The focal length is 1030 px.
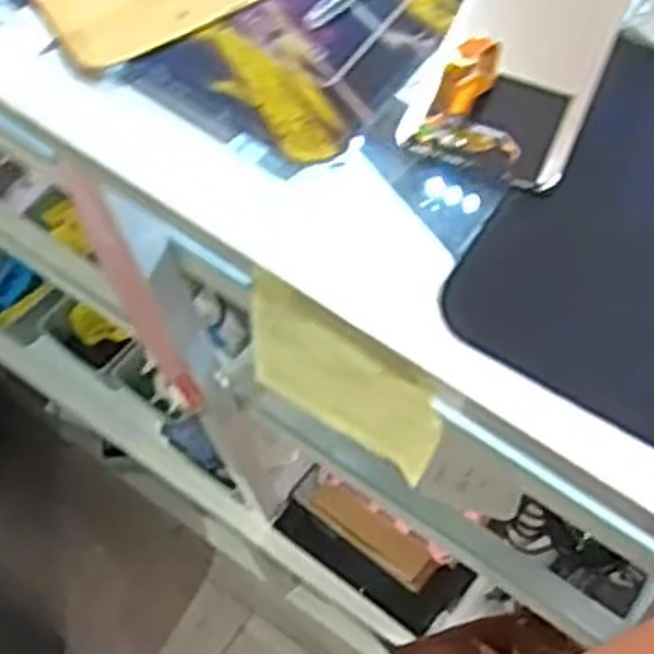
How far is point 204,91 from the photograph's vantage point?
0.468 metres

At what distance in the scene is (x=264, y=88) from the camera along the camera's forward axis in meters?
0.466

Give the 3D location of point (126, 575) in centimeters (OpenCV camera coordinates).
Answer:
(-26.3, 33.1, 142.7)

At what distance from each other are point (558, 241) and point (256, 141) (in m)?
0.138

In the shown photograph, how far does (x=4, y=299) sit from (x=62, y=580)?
391mm

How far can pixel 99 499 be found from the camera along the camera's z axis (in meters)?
1.480

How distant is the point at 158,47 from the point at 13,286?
34.17 inches

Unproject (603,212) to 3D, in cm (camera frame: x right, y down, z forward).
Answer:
(11.7, -4.9, 42.7)

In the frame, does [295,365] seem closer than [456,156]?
No

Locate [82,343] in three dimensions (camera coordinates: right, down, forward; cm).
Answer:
(-27.5, 1.9, 122.1)

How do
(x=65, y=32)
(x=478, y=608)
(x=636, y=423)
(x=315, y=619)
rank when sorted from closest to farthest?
(x=636, y=423)
(x=65, y=32)
(x=478, y=608)
(x=315, y=619)

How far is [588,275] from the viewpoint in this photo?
41.7cm

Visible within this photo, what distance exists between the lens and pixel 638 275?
0.418 meters

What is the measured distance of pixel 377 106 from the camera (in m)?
0.456

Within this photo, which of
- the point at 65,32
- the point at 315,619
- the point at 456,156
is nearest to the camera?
the point at 456,156

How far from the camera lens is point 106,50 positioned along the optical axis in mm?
478

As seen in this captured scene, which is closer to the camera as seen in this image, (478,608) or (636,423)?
(636,423)

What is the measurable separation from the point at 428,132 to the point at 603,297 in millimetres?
105

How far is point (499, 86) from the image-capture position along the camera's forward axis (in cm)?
46.0

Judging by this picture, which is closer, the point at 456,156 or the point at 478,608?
the point at 456,156

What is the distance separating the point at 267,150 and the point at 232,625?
108.3 cm

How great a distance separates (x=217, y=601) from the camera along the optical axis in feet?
4.700

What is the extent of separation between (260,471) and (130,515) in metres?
0.464
